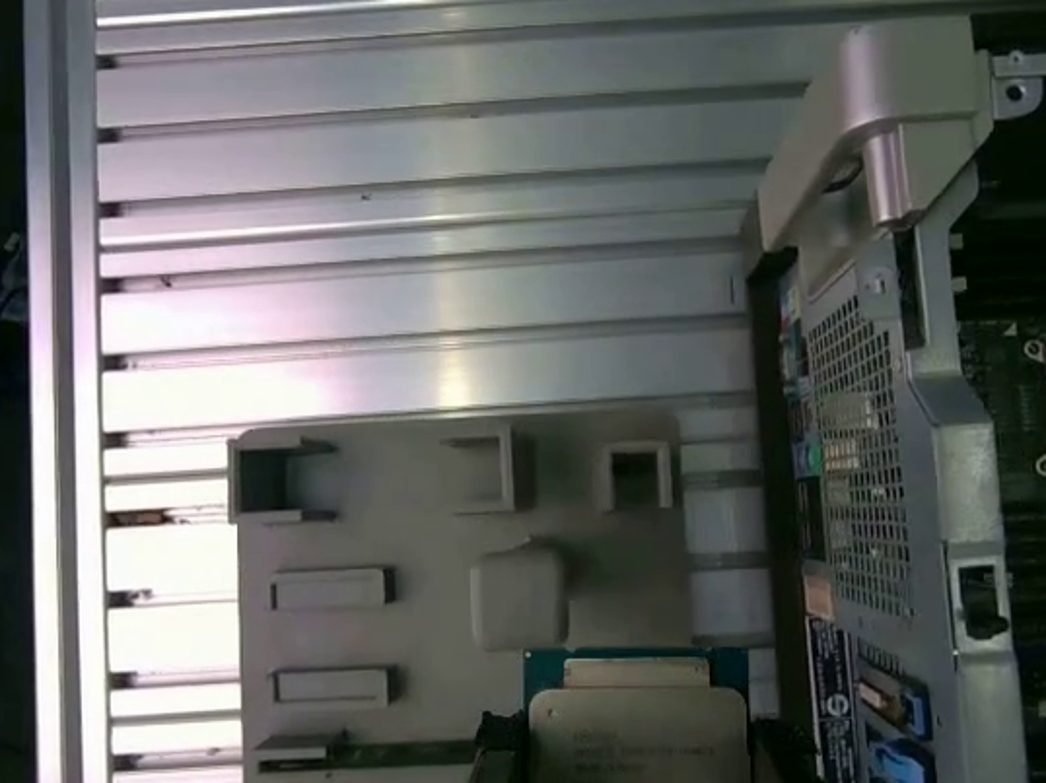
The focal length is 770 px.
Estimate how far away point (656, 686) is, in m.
0.15
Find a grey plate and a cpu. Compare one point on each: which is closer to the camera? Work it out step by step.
Grey plate: at (362, 521), depth ≈ 37.3 cm
Cpu: at (634, 774), depth ≈ 14.3 cm
Comparison: 14.3 < 37.3
Closer: cpu
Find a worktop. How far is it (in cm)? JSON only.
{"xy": [418, 212], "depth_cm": 39.1}
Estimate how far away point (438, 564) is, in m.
0.37
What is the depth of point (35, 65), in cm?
39.5
